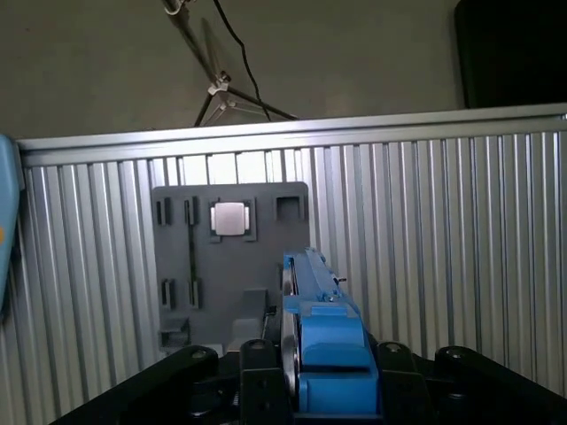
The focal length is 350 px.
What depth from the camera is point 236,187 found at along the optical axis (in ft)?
1.52

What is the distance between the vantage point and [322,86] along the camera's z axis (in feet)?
4.22

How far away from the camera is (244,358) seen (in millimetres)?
104

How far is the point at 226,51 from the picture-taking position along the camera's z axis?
1263mm

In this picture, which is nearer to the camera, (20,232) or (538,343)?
(20,232)

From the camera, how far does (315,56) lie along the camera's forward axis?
4.208 feet

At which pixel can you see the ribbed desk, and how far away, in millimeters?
(443, 249), 482 millimeters

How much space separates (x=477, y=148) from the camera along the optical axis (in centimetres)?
48.1

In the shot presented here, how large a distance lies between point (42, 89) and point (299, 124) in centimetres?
126.1

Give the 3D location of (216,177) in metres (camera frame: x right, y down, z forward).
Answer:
(-0.088, -0.053, 0.468)

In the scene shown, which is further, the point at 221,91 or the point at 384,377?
the point at 221,91

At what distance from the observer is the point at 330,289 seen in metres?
0.15

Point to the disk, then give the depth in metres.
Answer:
(323, 323), 0.114 metres

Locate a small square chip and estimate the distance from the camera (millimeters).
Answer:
(229, 219), 451 millimeters

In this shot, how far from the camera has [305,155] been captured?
47.2 cm

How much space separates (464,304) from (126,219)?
478 millimetres

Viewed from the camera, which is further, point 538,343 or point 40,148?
point 538,343

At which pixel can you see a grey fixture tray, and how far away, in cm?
(178, 266), 46.3 cm

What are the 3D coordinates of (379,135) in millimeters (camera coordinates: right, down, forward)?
(131, -111, 476)

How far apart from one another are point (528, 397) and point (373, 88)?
133.9 centimetres

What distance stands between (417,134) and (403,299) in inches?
8.99
